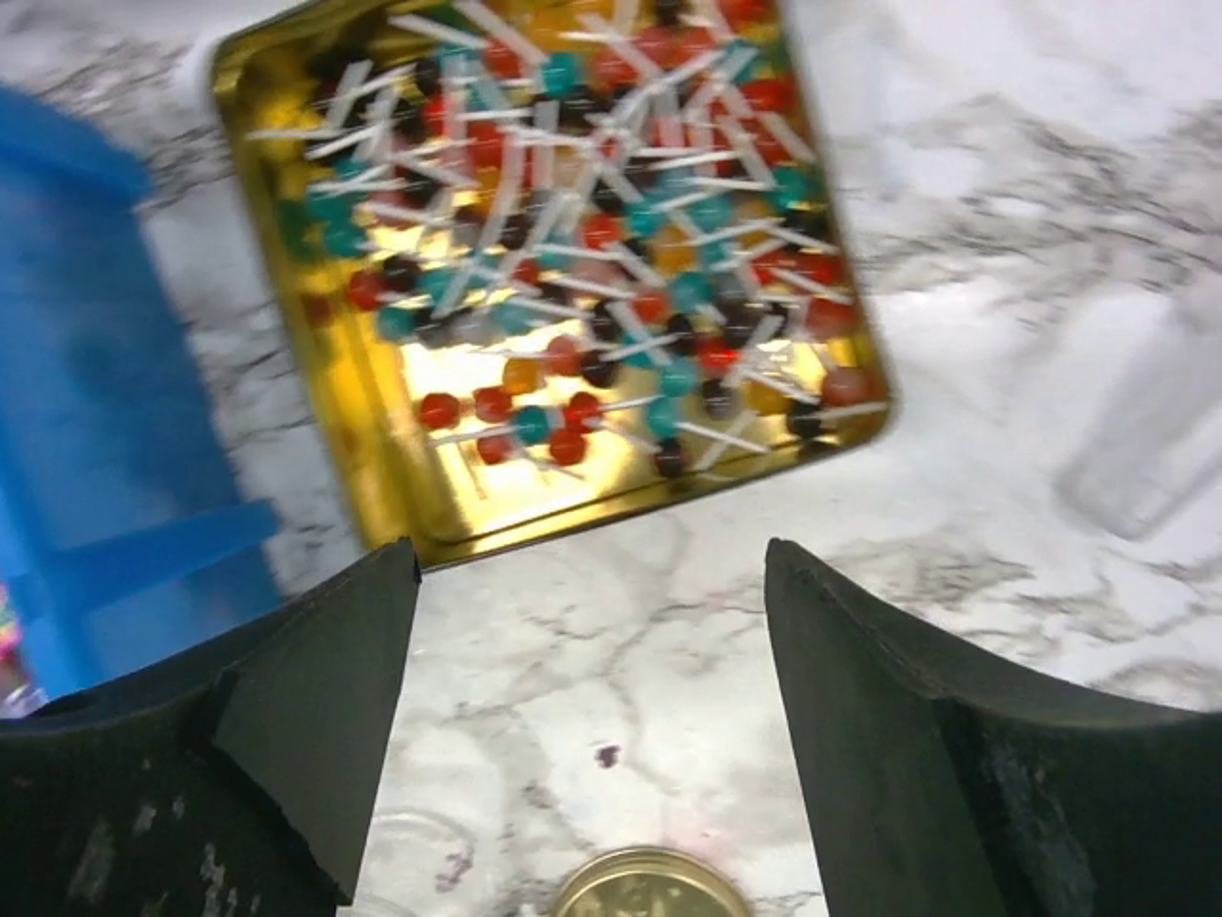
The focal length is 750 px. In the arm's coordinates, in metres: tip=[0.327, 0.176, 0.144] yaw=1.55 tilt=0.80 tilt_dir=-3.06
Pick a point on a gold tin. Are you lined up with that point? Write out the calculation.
Gold tin: pixel (638, 879)
Going straight down, the gripper lands at: (640, 493)
Gap right in the picture ≈ -0.004 m
Gap up in the picture ≈ -0.149 m
Picture right, in the arm's axes = (cos(yaw), sin(yaw)) = (cos(1.55), sin(1.55)) = (0.021, 1.000)
Picture up, in the arm's axes = (-sin(yaw), cos(yaw)) = (-1.000, 0.021)
Move = gap right × picture right + gap up × picture up = -0.004 × (0.021, 1.000) + (-0.149) × (-1.000, 0.021) = (0.149, -0.007) m
New position = tip + move = (0.327, 0.176) + (0.149, -0.007) = (0.476, 0.169) m
Length of the move = √(0.149² + (-0.007)²) = 0.149 m
Lined up (within 0.02 m)? 0.149 ≥ 0.02, so no
